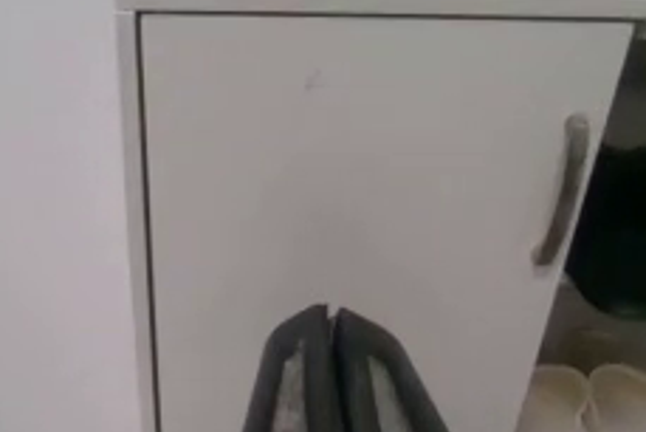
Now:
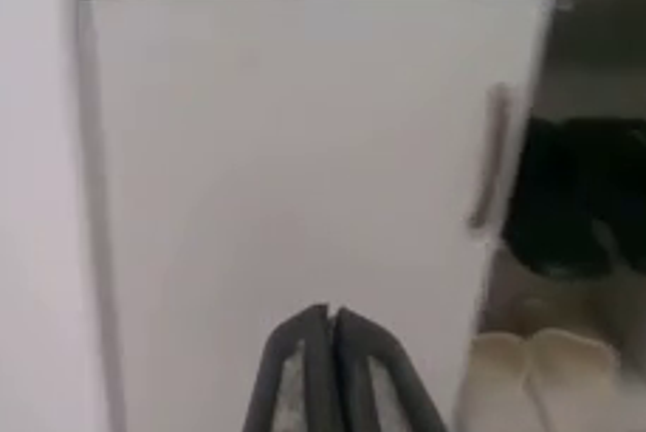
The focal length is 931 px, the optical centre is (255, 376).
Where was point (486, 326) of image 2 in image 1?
[545, 360]
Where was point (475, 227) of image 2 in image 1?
[542, 263]
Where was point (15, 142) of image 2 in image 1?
[69, 152]
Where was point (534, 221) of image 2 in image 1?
[602, 256]
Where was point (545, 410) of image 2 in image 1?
out of view
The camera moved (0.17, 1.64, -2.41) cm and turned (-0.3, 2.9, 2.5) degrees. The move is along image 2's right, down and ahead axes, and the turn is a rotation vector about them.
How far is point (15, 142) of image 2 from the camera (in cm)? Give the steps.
Same point in image 1: (69, 152)
Lens distortion: small
Corrected for the turn = (69, 152) rotated by (0.3, -2.9, -2.5) degrees = (9, 154)
Parallax in y = 154 - 142 = 12 px
Pixels from centre = 154 - 376 = -222 px
Depth = (focal length × move down - pixels from centre × move ahead) / parallax = (931 × 1.64 - (-222) × (-2.41)) / 12 = (1526.84 - 535.02) / 12 = 991.82 / 12 = 82.7 cm
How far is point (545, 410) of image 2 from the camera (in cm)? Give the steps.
Same point in image 1: out of view, so can't triangulate
Depth by eye ≈ 86.4 cm
